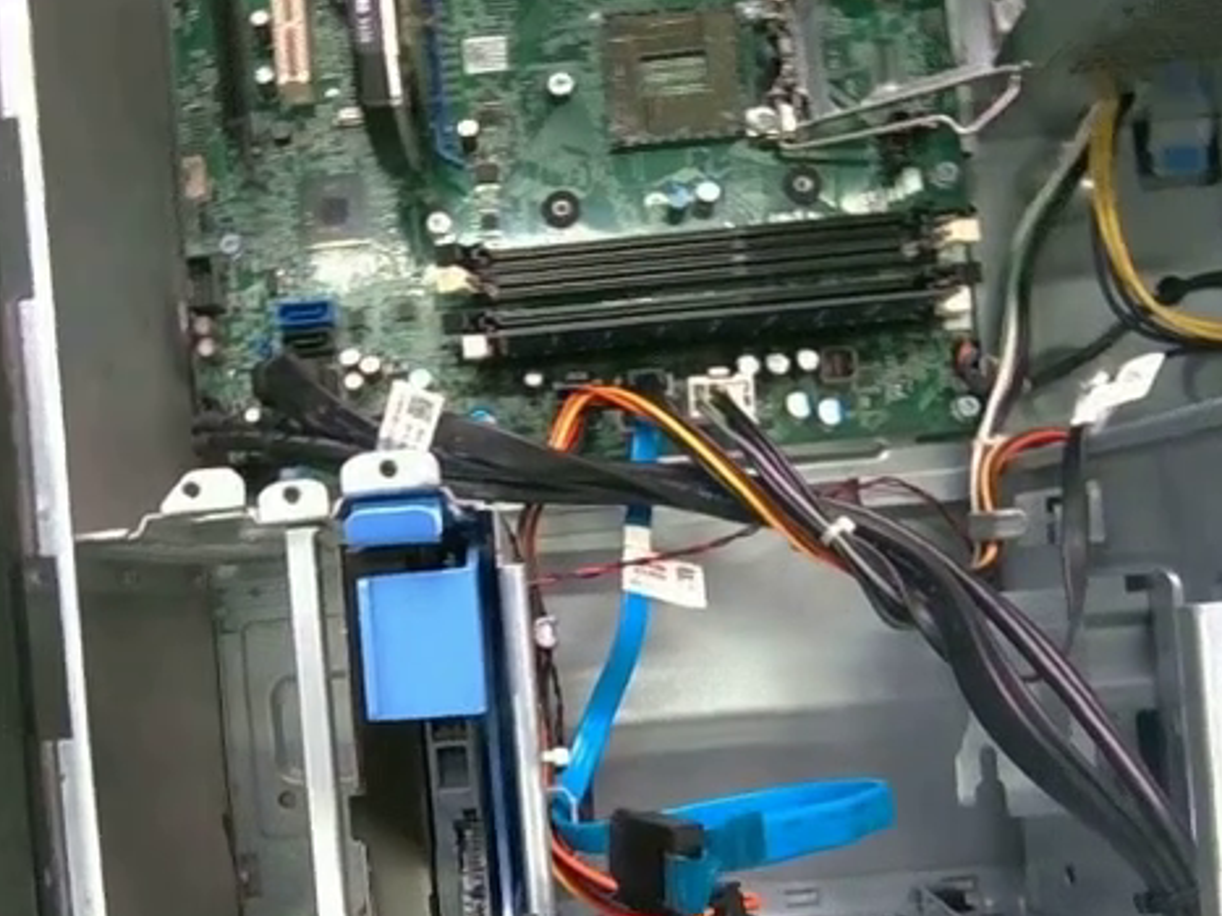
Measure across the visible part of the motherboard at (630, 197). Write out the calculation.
Actual size ≈ 24.7 cm
Edges: (184, 197), (969, 197)
Apparent size = 969 − 184 = 785 px
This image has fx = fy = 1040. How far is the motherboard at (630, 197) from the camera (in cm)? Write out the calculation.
Distance = focal length × actual size ÷ apparent size = 1040 × 24.7 ÷ 785 = 32.7 cm
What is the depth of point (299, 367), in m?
0.279
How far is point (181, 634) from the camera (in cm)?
30.7
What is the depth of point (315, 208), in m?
0.330
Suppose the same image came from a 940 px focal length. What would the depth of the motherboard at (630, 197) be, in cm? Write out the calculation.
Distance = focal length × actual size ÷ apparent size = 940 × 24.7 ÷ 785 = 29.6 cm
